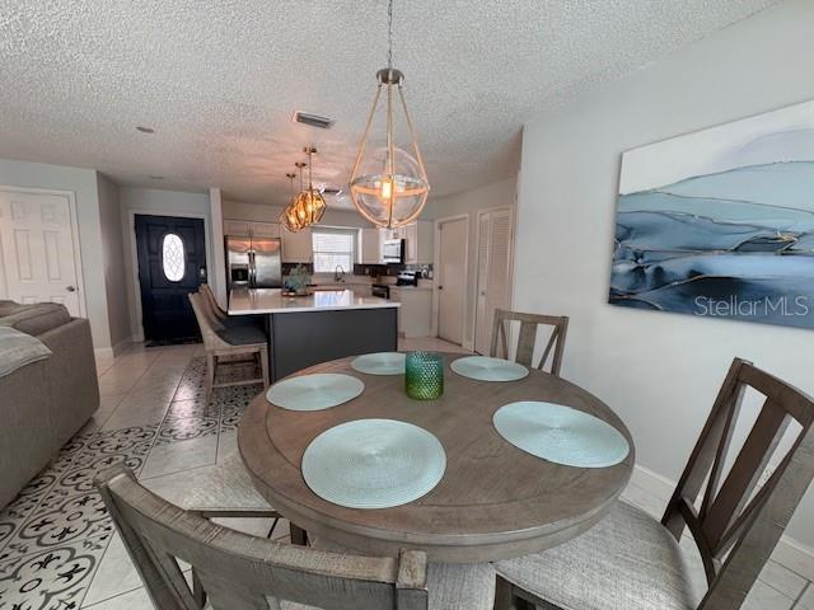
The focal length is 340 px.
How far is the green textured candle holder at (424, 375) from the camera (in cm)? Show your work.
Edge pixels: (424, 351), (424, 400)
Actual span: about 17.6 cm
Span in pixels = 400 - 351 = 49 px
Depth = focal length * actual span / span in pixels = 340 * 17.6 / 49 = 122.1 cm
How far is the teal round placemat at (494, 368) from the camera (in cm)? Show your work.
Edge pixels: (450, 363), (527, 375)
Actual span: about 35.5 cm
Span in pixels = sqrt((527 - 450)^2 + (375 - 363)^2) = 78 px
Depth = focal length * actual span / span in pixels = 340 * 35.5 / 78 = 154.7 cm
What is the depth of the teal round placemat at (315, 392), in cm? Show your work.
Edge pixels: (265, 397), (364, 387)
Actual span: about 36.7 cm
Span in pixels = sqrt((364 - 265)^2 + (397 - 387)^2) = 100 px
Depth = focal length * actual span / span in pixels = 340 * 36.7 / 100 = 124.8 cm
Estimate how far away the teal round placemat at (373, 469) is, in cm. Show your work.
Edge pixels: (300, 465), (447, 465)
Actual span: about 35.6 cm
Span in pixels = 447 - 300 = 147 px
Depth = focal length * actual span / span in pixels = 340 * 35.6 / 147 = 82.3 cm
